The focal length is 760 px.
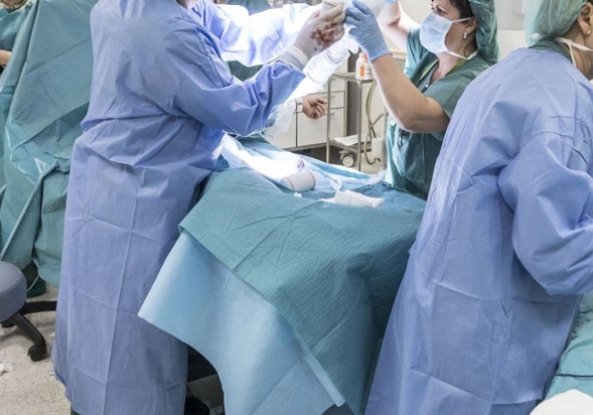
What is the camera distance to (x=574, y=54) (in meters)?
1.44

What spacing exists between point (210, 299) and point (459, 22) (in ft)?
3.28

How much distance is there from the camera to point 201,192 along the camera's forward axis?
209 cm

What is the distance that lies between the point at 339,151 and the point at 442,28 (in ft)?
12.6

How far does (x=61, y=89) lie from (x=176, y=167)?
1040 mm

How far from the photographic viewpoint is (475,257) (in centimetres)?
137

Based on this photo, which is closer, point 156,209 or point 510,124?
point 510,124

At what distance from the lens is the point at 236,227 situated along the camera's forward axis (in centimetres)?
186

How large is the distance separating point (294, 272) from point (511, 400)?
566 mm

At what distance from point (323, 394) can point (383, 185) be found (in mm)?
739

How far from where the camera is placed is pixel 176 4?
1.94 m

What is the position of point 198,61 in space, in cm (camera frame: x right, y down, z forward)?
(-23, -36, 190)

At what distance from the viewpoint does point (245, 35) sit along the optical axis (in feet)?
8.23

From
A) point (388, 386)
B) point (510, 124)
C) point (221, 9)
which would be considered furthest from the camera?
point (221, 9)

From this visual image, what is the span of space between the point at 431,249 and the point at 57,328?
4.18 ft

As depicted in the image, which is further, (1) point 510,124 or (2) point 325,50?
(2) point 325,50

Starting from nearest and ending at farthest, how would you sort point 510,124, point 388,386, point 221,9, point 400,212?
point 510,124, point 388,386, point 400,212, point 221,9

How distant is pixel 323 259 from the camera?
174 cm

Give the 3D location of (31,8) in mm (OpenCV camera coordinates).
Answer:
(-956, -731, 2896)

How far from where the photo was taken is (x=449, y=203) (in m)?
1.41

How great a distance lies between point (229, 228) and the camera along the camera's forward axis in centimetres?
187

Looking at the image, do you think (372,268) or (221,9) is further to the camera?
(221,9)

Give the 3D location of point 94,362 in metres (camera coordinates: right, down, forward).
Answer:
(-0.52, 0.40, 2.12)
